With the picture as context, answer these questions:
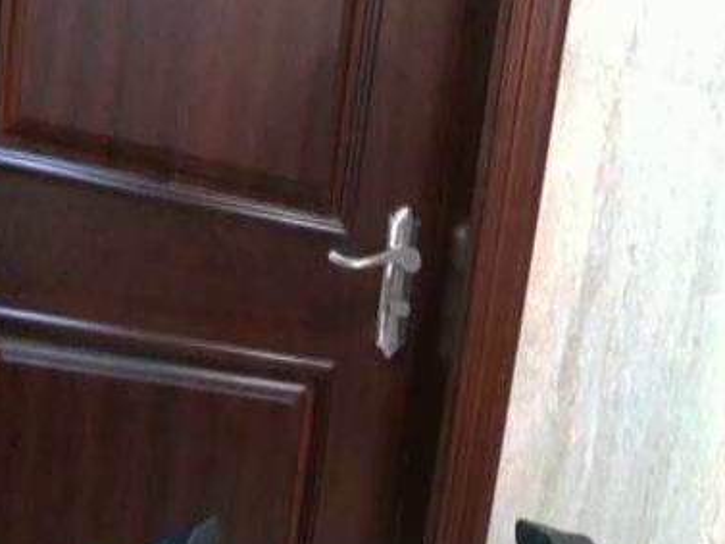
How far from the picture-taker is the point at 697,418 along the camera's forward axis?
0.83m

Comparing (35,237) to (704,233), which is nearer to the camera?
(35,237)

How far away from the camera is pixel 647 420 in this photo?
31.99 inches

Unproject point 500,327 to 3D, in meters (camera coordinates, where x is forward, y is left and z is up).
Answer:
(0.733, -0.160, -0.049)

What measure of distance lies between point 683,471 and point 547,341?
0.25m

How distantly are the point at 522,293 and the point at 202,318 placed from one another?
0.38m

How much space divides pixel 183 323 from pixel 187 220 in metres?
0.09

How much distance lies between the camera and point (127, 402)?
747 millimetres

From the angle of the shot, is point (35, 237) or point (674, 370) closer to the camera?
point (35, 237)

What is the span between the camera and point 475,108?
0.77 m

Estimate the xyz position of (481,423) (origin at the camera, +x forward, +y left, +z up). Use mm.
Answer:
(736, -140, -134)

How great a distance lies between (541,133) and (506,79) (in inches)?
2.37

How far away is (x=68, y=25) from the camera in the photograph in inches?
27.83

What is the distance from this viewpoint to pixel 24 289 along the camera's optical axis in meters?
0.71

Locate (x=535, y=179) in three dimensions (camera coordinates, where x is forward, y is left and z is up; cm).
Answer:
(73.0, -19.7, 7.8)

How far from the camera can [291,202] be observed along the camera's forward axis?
780 mm

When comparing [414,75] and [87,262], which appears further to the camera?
[414,75]

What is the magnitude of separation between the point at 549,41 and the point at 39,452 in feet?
2.27

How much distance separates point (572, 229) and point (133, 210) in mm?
522

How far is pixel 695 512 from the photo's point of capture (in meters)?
0.84

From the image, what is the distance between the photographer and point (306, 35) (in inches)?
30.41
